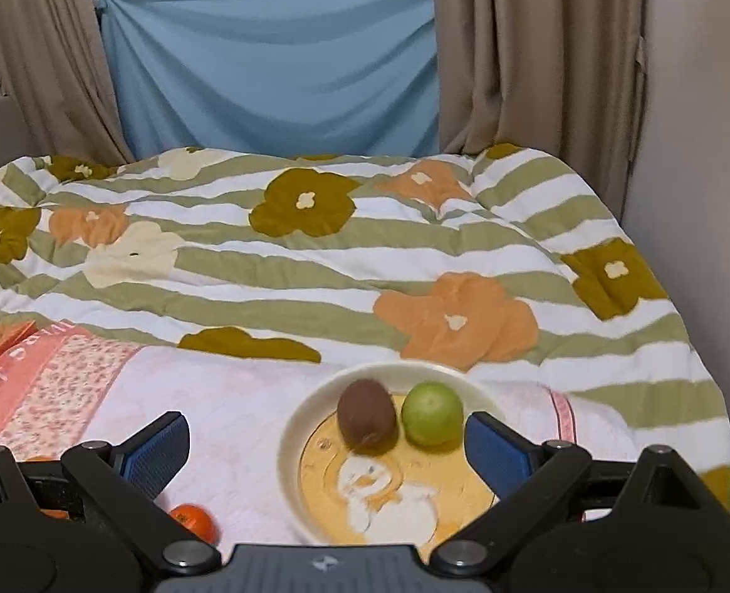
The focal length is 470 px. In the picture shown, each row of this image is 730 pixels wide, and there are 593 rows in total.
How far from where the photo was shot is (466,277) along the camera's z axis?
84.7 cm

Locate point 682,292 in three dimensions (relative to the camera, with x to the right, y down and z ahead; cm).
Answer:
(82.2, -1.7, 100.0)

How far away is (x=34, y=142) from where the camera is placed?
54.17 inches

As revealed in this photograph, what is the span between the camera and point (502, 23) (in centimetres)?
99.5

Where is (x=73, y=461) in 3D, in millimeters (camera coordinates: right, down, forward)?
(-57, 32, 74)

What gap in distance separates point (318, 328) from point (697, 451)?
2.055ft

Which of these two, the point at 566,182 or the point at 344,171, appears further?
the point at 344,171

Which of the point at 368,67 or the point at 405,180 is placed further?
the point at 368,67

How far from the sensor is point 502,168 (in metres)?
1.139

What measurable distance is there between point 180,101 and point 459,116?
957mm

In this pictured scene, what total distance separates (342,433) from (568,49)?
48.81 inches

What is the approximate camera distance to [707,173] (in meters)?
0.853

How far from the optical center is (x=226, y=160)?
121.1cm

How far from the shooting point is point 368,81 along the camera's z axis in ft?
4.593

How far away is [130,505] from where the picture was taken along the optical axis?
6.4 cm

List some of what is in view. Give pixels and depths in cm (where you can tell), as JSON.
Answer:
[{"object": "cream plate", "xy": [298, 442], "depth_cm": 37.0}, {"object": "small tangerine", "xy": [193, 521]}, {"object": "green fruit", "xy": [433, 414], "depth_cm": 35.5}, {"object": "brown kiwi", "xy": [367, 414], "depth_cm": 36.4}]

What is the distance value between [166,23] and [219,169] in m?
0.649
